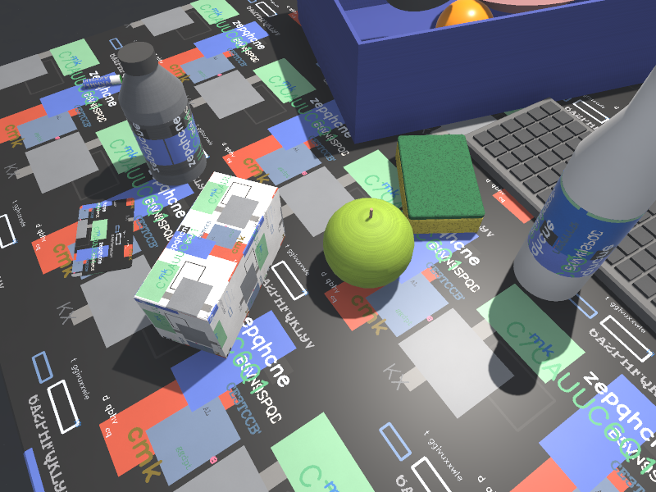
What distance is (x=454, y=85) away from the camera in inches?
19.83

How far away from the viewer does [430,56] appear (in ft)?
1.525

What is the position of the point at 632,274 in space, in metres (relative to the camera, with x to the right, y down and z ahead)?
(0.261, 0.024, 0.412)

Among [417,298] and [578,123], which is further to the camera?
[578,123]

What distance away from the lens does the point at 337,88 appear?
0.548 meters

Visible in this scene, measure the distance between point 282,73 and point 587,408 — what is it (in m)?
0.488

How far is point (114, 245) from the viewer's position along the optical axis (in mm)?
457

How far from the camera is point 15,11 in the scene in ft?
6.725

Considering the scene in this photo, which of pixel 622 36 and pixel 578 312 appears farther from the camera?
pixel 622 36

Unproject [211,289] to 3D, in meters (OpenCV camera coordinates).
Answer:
(-0.085, 0.031, 0.348)

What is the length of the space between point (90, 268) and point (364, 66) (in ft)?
1.038

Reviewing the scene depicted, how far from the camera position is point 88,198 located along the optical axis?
49.2 cm

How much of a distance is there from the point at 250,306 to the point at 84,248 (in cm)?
17.6

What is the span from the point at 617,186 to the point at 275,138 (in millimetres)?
347

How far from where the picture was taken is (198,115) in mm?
562

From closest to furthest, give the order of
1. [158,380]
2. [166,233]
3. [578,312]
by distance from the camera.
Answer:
[158,380]
[578,312]
[166,233]

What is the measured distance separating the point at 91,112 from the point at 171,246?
29.8cm

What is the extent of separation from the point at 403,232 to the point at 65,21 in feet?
7.168

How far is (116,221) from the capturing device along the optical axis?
47.3 cm

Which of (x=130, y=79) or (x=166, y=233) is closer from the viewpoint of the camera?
(x=130, y=79)

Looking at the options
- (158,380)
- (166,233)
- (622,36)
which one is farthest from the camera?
(622,36)

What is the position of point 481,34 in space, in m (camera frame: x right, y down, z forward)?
(0.147, -0.203, 0.461)

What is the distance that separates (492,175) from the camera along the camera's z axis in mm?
496
